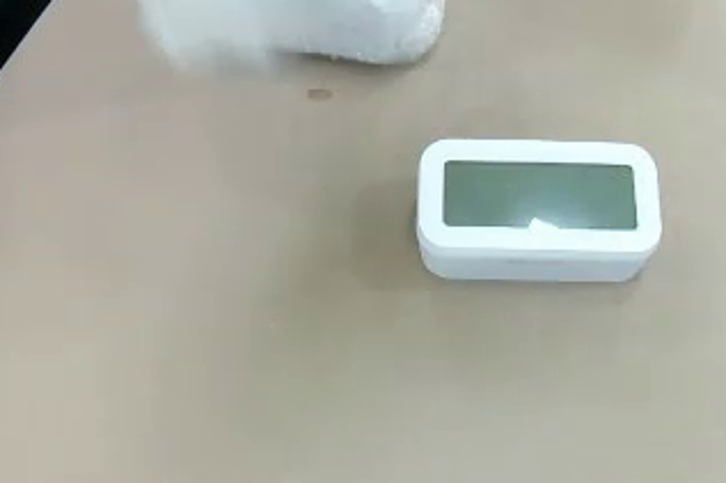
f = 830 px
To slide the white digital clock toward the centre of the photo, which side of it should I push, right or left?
Right
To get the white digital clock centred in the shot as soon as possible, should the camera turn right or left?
Right
